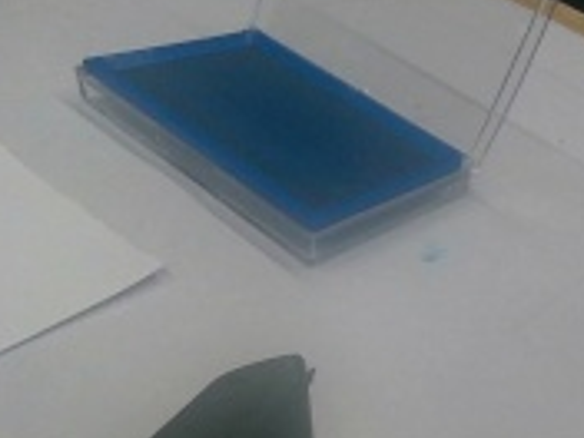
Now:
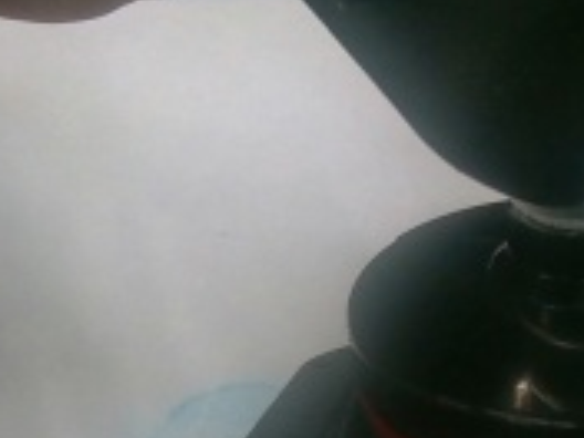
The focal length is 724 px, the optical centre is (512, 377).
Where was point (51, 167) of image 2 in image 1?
out of view
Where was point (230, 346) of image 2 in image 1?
out of view
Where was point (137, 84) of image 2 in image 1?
out of view
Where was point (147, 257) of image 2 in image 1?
out of view
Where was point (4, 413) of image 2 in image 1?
out of view
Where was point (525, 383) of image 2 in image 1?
out of view
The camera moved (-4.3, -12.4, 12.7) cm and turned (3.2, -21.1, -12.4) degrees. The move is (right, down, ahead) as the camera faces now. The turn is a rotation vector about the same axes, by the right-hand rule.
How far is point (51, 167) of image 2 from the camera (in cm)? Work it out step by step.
In image 1: out of view, so can't triangulate
Estimated depth ≈ 25.6 cm
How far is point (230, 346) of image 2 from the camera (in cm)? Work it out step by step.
In image 1: out of view, so can't triangulate
Estimated depth ≈ 20.8 cm
